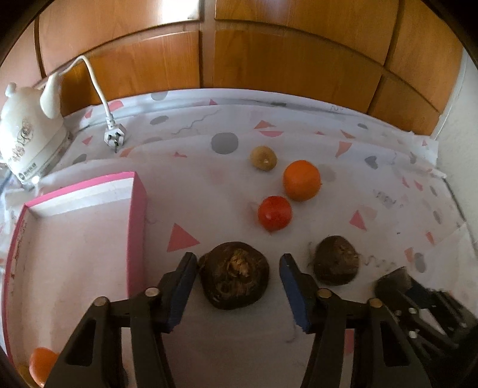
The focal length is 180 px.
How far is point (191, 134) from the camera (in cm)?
22.3
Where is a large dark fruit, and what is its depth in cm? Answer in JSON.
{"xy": [234, 276], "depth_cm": 10.5}
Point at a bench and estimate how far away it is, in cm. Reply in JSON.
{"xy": [227, 352], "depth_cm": 9.3}
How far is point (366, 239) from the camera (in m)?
0.156
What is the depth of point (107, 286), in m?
0.105
